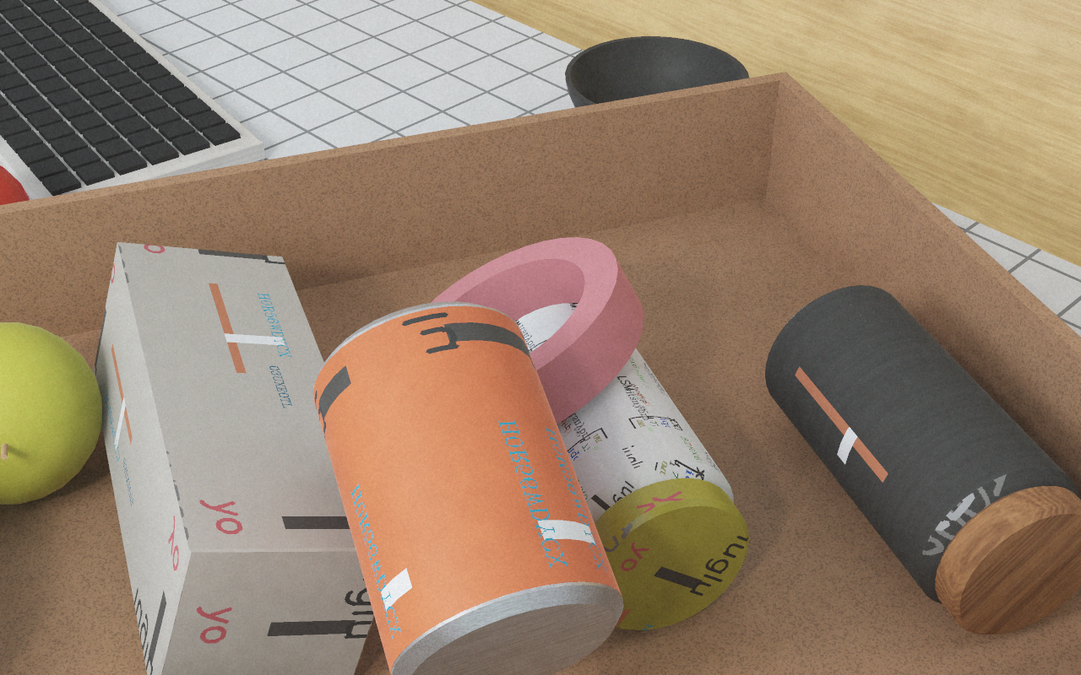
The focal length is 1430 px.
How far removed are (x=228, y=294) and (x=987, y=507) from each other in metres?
0.307

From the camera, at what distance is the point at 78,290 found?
2.212 feet

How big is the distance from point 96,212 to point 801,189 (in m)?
0.354

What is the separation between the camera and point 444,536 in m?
0.416

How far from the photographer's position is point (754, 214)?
776 millimetres

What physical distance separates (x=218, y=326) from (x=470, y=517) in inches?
7.44

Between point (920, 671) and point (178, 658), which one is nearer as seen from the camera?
point (178, 658)

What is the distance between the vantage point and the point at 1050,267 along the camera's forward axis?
0.741 meters

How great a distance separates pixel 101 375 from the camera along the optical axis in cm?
60.6

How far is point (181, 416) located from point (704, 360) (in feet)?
0.866

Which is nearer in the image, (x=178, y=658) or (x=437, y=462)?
(x=437, y=462)

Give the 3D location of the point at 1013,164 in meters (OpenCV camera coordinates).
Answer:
(0.307, -0.113, 0.925)

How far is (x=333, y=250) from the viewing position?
27.98 inches

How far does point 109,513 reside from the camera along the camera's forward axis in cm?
58.8

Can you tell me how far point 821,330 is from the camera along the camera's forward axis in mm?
588

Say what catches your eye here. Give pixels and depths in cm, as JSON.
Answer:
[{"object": "can", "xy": [463, 497], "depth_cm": 42.0}, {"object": "jar", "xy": [930, 460], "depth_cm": 52.5}]

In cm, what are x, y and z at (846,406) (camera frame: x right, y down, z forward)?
(12.1, 2.7, 56.2)

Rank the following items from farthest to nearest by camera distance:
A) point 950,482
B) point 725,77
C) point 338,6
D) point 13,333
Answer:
point 338,6, point 725,77, point 13,333, point 950,482
